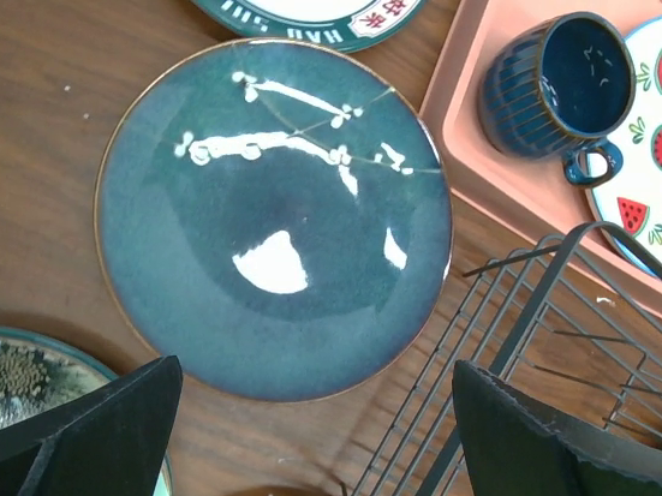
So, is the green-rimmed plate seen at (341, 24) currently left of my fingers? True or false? false
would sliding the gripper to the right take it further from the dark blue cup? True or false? false
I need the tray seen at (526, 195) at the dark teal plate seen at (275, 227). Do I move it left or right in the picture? left
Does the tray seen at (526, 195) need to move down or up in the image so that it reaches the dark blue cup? up
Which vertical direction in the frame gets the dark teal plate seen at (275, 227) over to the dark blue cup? up
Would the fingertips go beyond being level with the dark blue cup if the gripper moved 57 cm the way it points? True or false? true
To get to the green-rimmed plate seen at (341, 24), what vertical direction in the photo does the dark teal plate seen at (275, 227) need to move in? up
